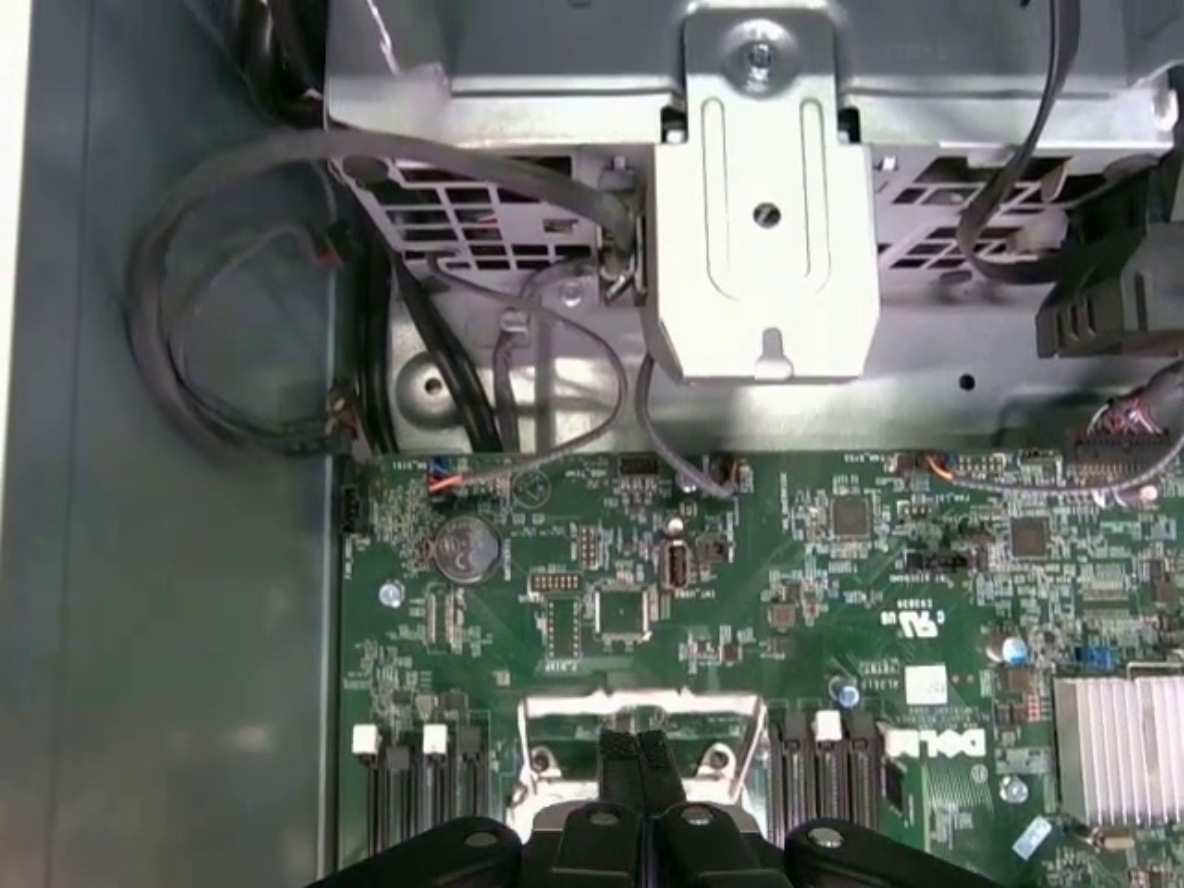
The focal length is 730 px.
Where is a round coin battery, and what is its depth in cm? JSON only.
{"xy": [465, 548], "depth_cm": 22.7}
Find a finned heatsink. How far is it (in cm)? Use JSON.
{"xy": [1120, 746], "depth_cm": 22.1}
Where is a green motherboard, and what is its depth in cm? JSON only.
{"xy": [777, 613], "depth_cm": 23.1}
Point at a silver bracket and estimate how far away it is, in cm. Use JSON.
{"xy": [759, 206], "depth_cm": 16.1}
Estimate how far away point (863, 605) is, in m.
0.233
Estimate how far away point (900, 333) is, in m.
0.255
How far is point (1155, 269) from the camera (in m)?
0.166
